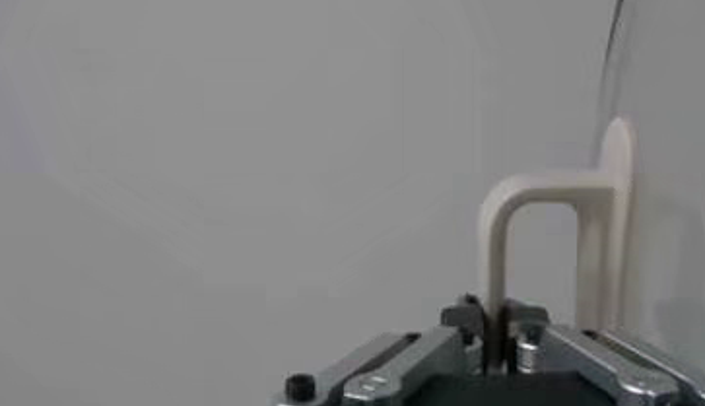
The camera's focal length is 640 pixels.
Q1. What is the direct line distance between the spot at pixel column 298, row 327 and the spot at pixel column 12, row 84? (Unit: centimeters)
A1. 31.5 centimeters.

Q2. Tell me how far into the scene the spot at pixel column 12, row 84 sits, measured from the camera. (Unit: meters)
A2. 0.568 meters.

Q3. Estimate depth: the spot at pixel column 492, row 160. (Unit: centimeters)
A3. 52.6 centimeters.

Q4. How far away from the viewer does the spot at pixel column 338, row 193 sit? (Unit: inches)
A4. 22.1 inches.

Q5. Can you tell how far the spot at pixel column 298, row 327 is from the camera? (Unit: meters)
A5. 0.616 meters.

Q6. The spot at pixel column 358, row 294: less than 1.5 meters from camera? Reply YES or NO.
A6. YES.

